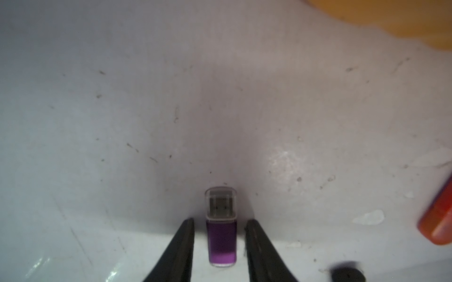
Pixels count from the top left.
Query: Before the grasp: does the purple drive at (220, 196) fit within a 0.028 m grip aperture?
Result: yes
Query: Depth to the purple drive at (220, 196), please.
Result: 8.5 cm
